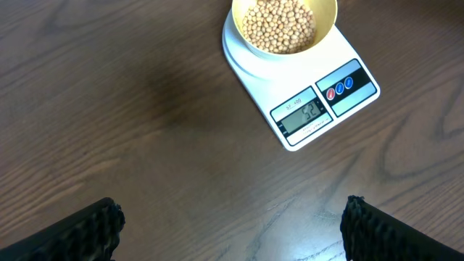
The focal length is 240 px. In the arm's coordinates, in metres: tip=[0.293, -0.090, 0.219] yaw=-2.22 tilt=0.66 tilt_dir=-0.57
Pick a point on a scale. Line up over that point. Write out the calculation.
Scale: pixel (308, 91)
Spot straight below the gripper: (242, 189)
Gap right in the picture ≈ 0.087 m
Gap up in the picture ≈ 0.129 m
Picture right, in the arm's axes = (cos(yaw), sin(yaw)) = (cos(-2.22), sin(-2.22)) = (-0.605, -0.797)
Picture up, in the arm's axes = (-sin(yaw), cos(yaw)) = (0.797, -0.605)
Move = gap right × picture right + gap up × picture up = 0.087 × (-0.605, -0.797) + 0.129 × (0.797, -0.605) = (0.050, -0.147) m
Goal = tip + move = (0.293, -0.090) + (0.050, -0.147) = (0.343, -0.237) m
Distance to move = √(0.050² + (-0.147)²) = 0.155 m
Lined up before the move (within 0.02 m)? 0.155 ≥ 0.02, so no
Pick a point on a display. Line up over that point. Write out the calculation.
Display: pixel (308, 112)
Spot straight below the gripper: (242, 189)
Gap right in the picture ≈ 0.087 m
Gap up in the picture ≈ 0.102 m
Picture right, in the arm's axes = (cos(yaw), sin(yaw)) = (cos(-2.22), sin(-2.22)) = (-0.605, -0.797)
Picture up, in the arm's axes = (-sin(yaw), cos(yaw)) = (0.797, -0.605)
Move = gap right × picture right + gap up × picture up = 0.087 × (-0.605, -0.797) + 0.102 × (0.797, -0.605) = (0.029, -0.131) m
Goal = tip + move = (0.293, -0.090) + (0.029, -0.131) = (0.322, -0.221) m
Distance to move = √(0.029² + (-0.131)²) = 0.134 m
Lined up before the move (within 0.02 m)? 0.134 ≥ 0.02, so no
